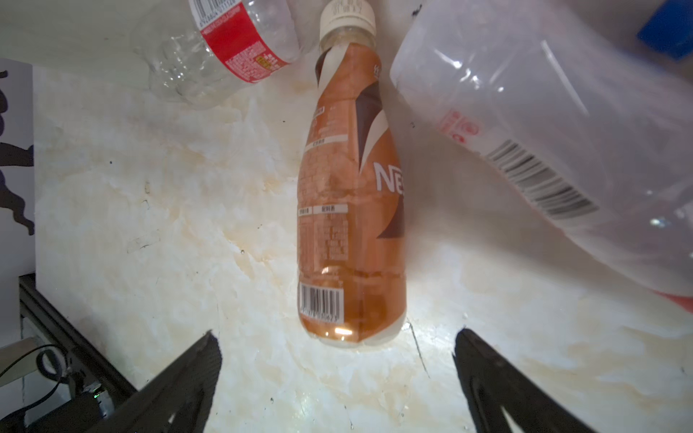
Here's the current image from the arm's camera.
Taken left-right from the claw, the red label located at <236, 44> is located 5 cm to the left.
The red label located at <236, 44> is at a depth of 14 cm.
